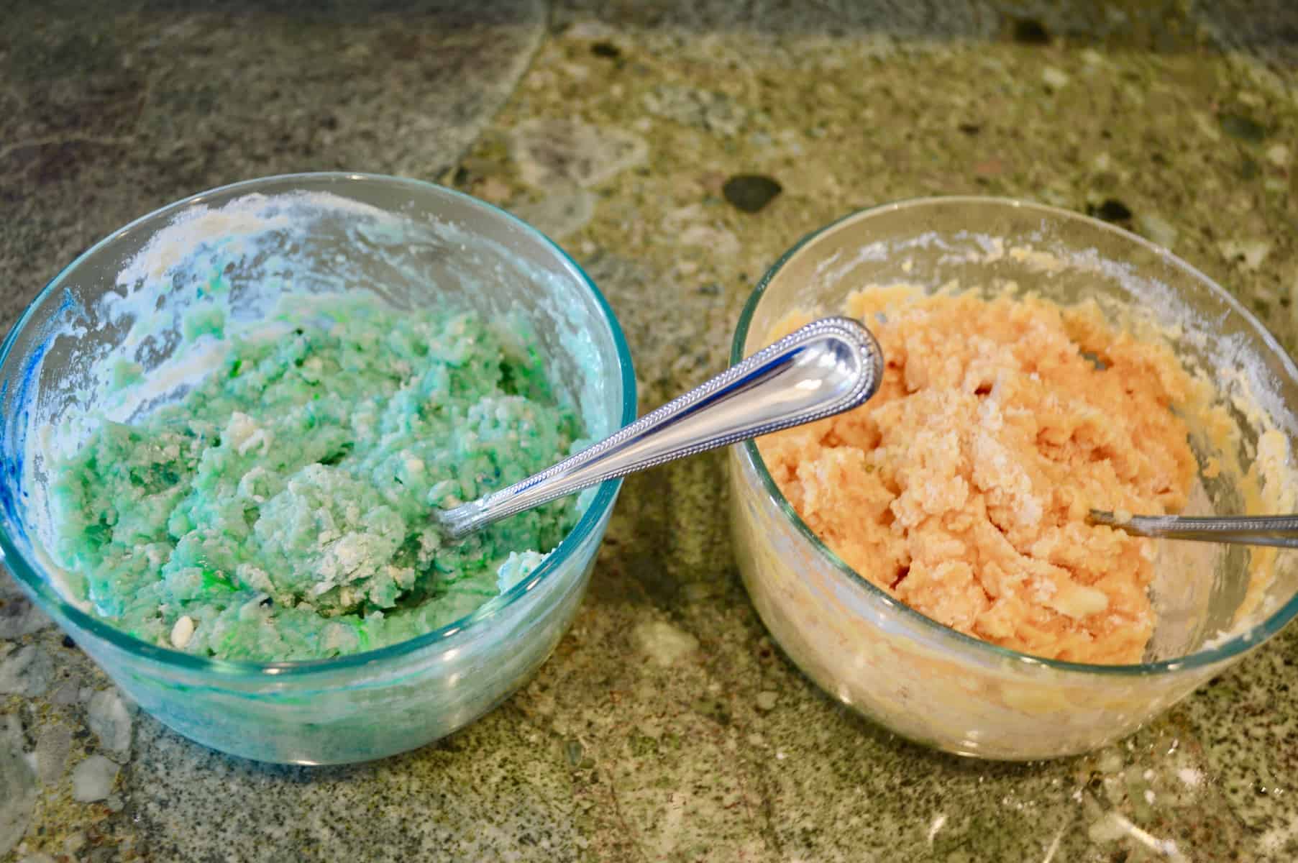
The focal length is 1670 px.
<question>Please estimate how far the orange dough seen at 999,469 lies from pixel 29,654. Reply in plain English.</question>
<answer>The vector from the orange dough seen at 999,469 to pixel 29,654 has a length of 26.3 centimeters.</answer>
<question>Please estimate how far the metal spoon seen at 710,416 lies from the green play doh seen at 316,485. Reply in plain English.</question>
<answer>The vector from the metal spoon seen at 710,416 to the green play doh seen at 316,485 has a length of 10.8 centimeters.</answer>
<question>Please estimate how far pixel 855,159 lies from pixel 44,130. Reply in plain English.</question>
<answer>The vector from pixel 855,159 to pixel 44,130 has a length of 28.7 centimeters.</answer>
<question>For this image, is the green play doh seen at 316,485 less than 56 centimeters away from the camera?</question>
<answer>Yes.</answer>
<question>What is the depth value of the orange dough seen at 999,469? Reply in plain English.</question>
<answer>The orange dough seen at 999,469 has a depth from the camera of 43.5 centimeters.</answer>
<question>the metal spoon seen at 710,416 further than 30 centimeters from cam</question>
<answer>Yes.</answer>
